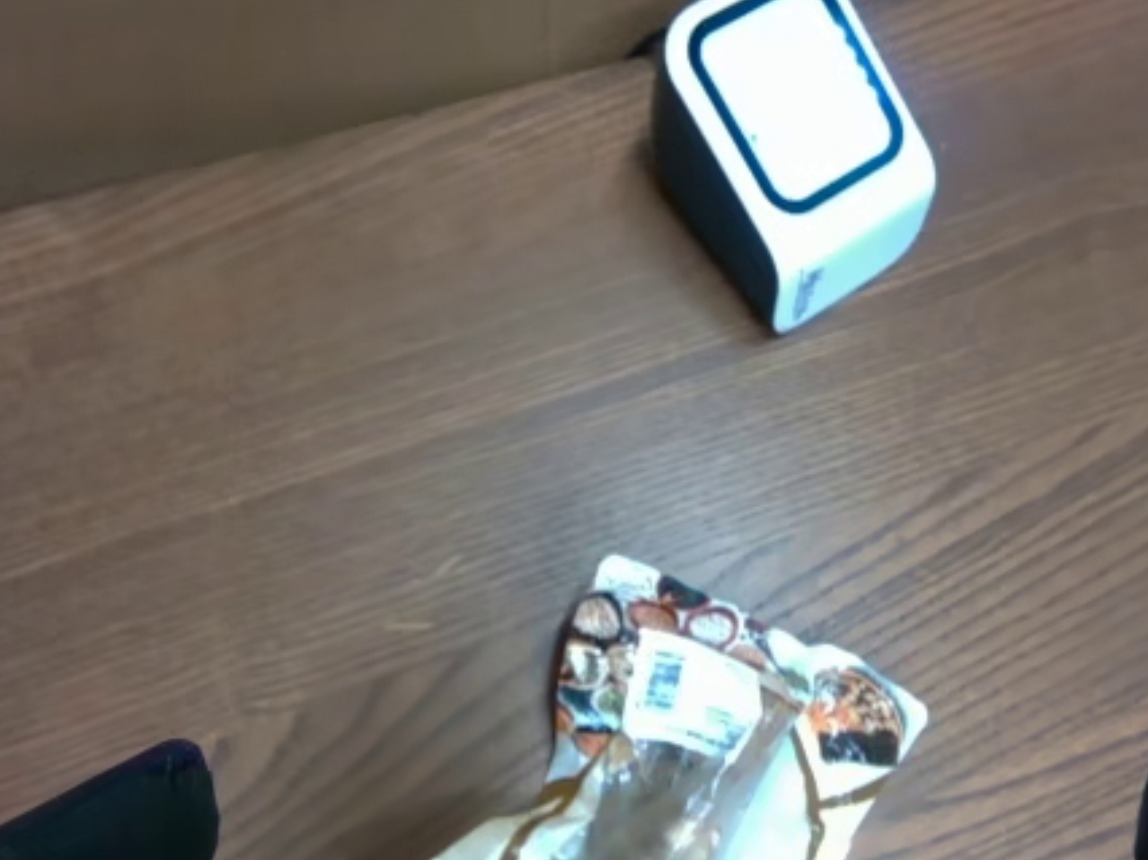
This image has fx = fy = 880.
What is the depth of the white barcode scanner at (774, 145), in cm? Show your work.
Real size: about 10.4 cm
Edge pixels: (679, 210), (885, 72)
Size in pixels = sqrt((885 - 679)^2 + (210 - 72)^2) = 248 px
Depth = focal length * real size / size in pixels = 880 * 10.4 / 248 = 36.9 cm
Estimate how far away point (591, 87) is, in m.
0.437
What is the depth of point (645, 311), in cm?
40.6
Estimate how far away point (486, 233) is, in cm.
40.9
